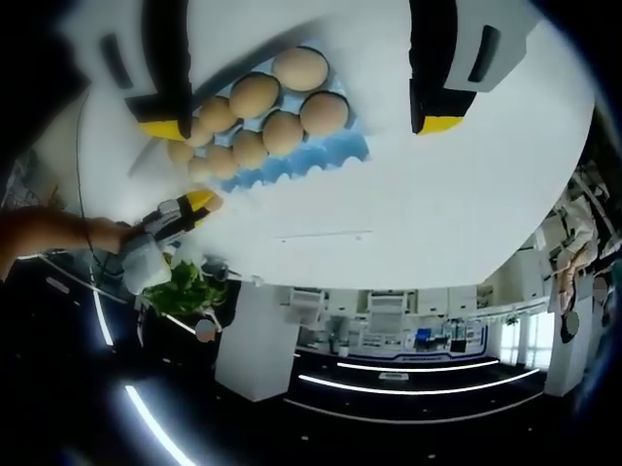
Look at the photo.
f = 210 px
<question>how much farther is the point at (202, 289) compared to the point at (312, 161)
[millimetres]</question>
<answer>510 millimeters</answer>
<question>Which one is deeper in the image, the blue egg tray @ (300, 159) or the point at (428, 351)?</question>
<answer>the point at (428, 351)</answer>
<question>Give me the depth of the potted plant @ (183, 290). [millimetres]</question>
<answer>667 millimeters</answer>
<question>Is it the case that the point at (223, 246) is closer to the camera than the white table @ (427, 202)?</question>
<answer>no</answer>
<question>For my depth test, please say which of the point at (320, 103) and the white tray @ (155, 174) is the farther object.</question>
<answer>the white tray @ (155, 174)</answer>
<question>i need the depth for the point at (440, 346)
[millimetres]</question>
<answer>3670 millimeters</answer>
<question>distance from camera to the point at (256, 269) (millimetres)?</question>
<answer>953 millimeters</answer>
